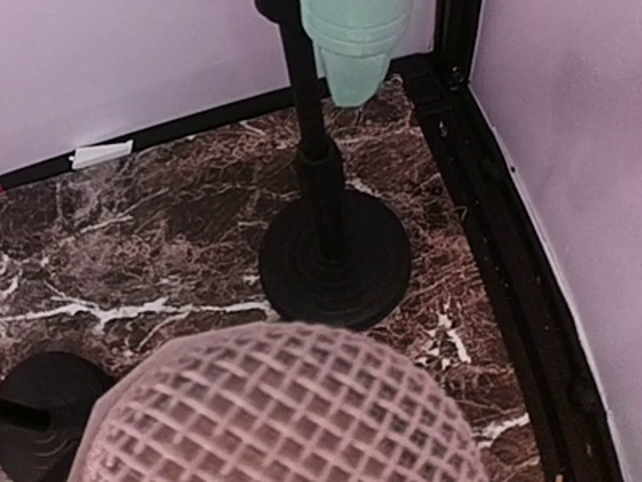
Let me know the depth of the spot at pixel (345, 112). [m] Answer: approximately 0.453 metres
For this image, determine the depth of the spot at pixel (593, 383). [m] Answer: approximately 0.384 metres
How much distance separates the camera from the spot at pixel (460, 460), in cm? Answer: approximately 7.0 centimetres
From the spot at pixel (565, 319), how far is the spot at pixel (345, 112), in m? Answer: approximately 0.248 metres
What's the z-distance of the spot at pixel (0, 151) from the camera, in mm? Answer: approximately 448 millimetres
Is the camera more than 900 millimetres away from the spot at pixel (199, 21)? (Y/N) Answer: N
